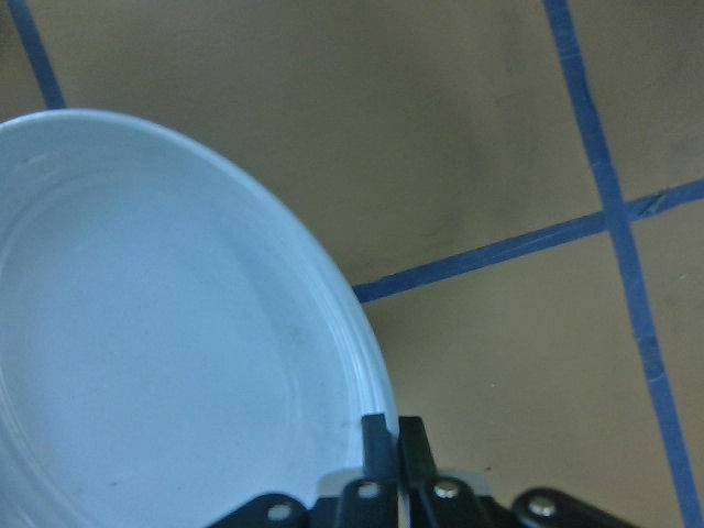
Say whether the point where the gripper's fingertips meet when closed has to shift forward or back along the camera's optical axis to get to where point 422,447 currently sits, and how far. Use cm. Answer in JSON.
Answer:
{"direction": "back", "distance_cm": 2.4}

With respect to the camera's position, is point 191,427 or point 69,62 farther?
point 69,62

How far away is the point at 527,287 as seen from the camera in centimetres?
25.0

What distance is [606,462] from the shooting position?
0.854 feet

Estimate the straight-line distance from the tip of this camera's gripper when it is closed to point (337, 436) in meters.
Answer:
0.04

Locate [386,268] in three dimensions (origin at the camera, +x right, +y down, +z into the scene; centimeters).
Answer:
(1.6, 0.2, 25.5)

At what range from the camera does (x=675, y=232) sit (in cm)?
23.9

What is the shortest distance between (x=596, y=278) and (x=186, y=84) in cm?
22.0

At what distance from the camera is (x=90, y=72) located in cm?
25.2

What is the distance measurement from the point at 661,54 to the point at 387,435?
209mm

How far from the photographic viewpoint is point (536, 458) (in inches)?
10.39

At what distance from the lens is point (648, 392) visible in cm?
25.2

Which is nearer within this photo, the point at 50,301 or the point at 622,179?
the point at 50,301

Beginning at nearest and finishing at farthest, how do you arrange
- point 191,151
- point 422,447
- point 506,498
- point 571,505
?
point 571,505, point 422,447, point 191,151, point 506,498

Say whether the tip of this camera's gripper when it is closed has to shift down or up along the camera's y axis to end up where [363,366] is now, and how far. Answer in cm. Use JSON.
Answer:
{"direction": "up", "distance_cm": 2.2}

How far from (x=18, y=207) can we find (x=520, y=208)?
0.688 ft

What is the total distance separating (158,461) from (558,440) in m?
0.19

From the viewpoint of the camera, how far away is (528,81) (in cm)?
23.5

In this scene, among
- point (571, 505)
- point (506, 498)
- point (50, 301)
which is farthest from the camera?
point (506, 498)

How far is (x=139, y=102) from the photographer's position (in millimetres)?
252

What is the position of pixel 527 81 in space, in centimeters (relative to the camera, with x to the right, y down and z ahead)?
(7.9, -8.4, 23.5)

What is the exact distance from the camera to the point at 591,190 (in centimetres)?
24.0

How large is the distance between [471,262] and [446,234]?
1.8cm

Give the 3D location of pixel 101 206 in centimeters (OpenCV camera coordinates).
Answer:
(-9.2, -2.1, 18.6)

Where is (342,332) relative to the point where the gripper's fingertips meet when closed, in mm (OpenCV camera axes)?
(-16, -34, 18)

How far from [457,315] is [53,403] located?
18.1 centimetres
